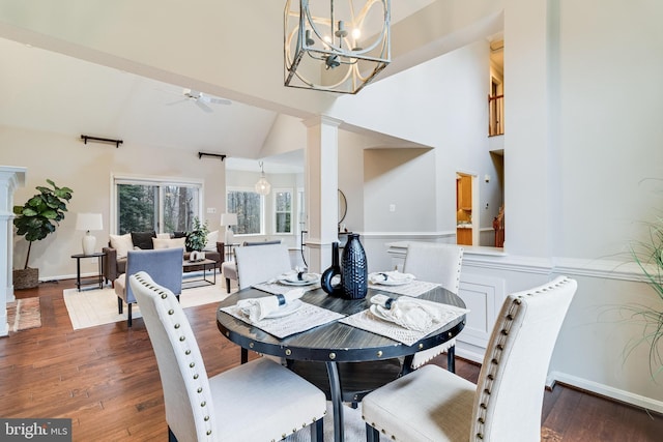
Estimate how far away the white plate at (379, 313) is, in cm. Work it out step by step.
Edges: (368, 308), (393, 320)
Physical span ≈ 11.5 cm
Span in pixels = √((393 - 368)² + (320 - 308)²) = 28 px
Focal length ≈ 320 px
Distance = focal length × physical span / span in pixels = 320 × 11.5 / 28 = 131.4 cm
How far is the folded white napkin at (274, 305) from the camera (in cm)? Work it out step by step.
Edges: (237, 306), (304, 292)
Physical span ≈ 29.2 cm
Span in pixels = √((304 - 237)² + (306 - 292)²) = 68 px
Distance = focal length × physical span / span in pixels = 320 × 29.2 / 68 = 137.4 cm
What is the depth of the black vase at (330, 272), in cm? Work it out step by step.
Edges: (333, 242), (335, 296)
Physical span ≈ 29.6 cm
Span in pixels = √((335 - 333)² + (296 - 242)²) = 54 px
Distance = focal length × physical span / span in pixels = 320 × 29.6 / 54 = 175.4 cm
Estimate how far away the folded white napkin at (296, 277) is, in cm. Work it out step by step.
Edges: (277, 278), (320, 278)
Physical span ≈ 27.8 cm
Span in pixels = 320 - 277 = 43 px
Distance = focal length × physical span / span in pixels = 320 × 27.8 / 43 = 206.9 cm
